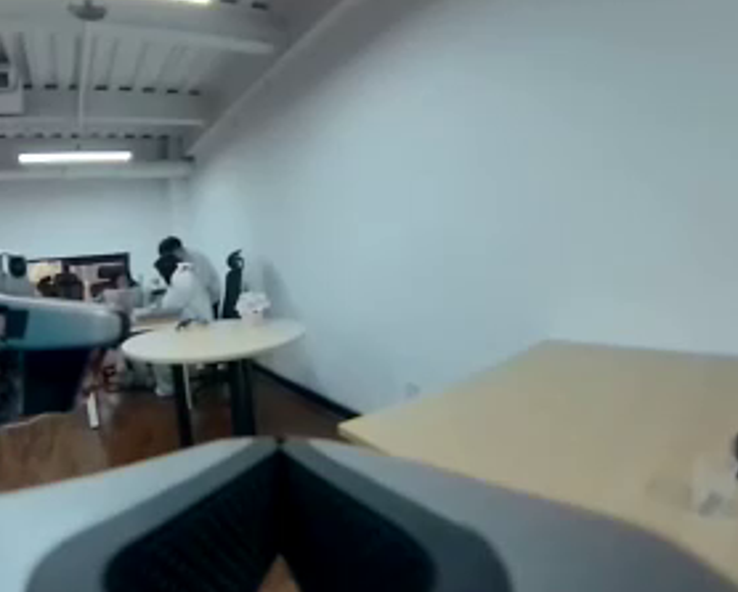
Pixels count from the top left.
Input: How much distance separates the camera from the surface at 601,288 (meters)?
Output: 1.30 meters
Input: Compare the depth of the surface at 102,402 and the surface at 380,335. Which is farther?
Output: The surface at 102,402
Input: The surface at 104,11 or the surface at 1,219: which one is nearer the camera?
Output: The surface at 104,11
